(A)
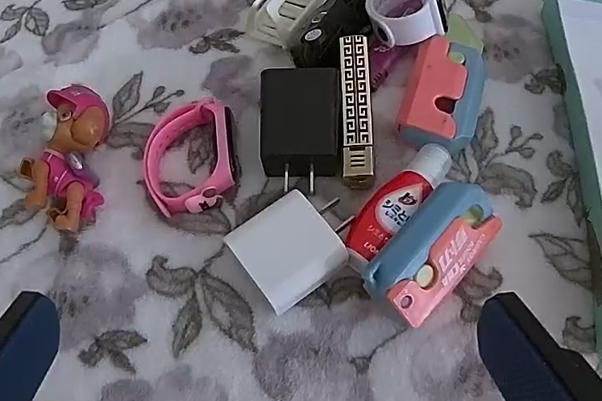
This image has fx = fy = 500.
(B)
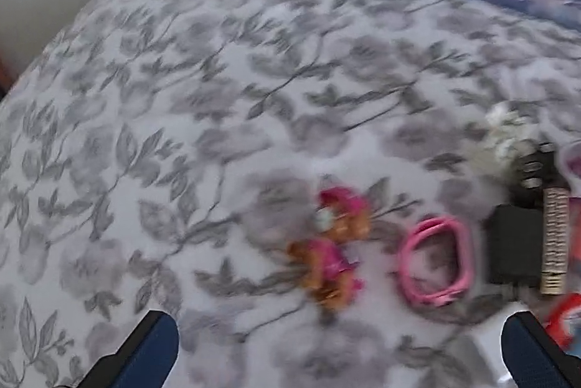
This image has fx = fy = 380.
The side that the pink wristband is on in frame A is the left.
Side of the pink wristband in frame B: right.
